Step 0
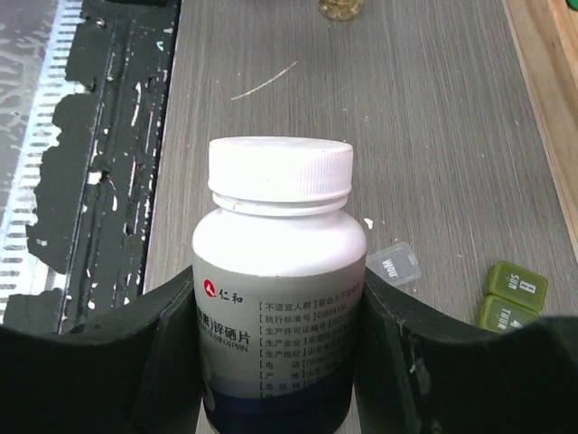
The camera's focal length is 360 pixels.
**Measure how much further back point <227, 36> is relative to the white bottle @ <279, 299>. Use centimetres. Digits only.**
28.8

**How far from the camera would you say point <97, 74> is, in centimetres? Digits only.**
35.5

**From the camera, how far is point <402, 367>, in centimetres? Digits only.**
6.9

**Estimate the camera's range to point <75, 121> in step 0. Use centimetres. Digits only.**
33.8

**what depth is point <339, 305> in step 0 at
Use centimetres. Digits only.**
9.3

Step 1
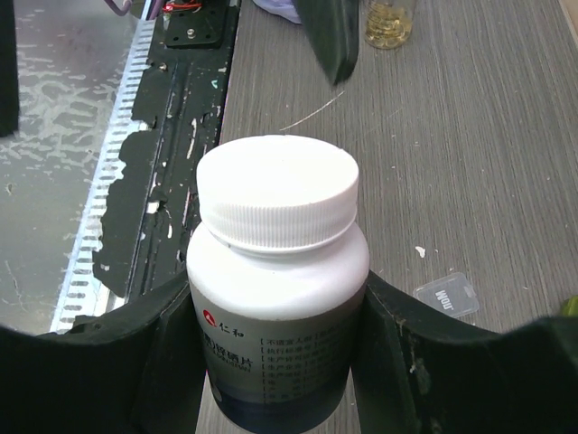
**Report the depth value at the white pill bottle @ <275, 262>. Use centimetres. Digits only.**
8.4

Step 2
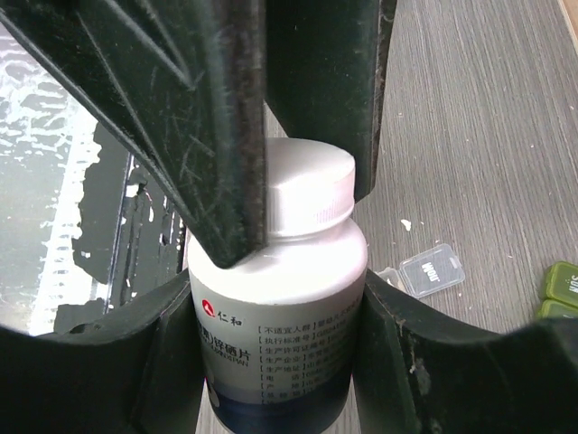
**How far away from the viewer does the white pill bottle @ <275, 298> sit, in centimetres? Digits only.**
8.3

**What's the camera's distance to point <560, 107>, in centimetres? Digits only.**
31.2

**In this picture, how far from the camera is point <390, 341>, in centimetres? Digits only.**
7.7

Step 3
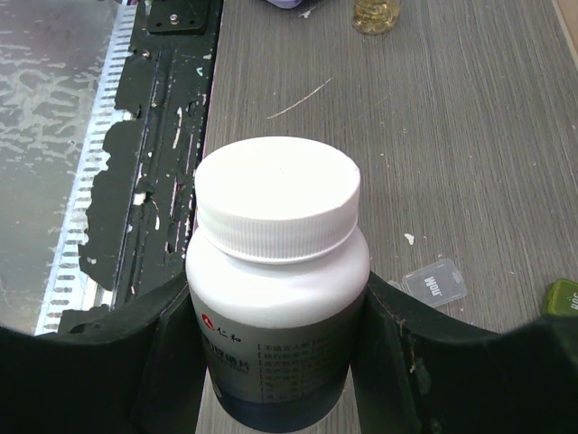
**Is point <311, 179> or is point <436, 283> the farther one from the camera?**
point <436, 283>

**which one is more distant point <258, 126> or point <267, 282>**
point <258, 126>

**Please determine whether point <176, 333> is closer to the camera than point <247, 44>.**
Yes

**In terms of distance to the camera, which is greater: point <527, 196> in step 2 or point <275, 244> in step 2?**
point <527, 196> in step 2

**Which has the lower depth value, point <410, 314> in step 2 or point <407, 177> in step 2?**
point <410, 314> in step 2

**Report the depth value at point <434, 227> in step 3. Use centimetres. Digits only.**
29.9

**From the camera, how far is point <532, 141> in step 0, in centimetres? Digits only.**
33.7

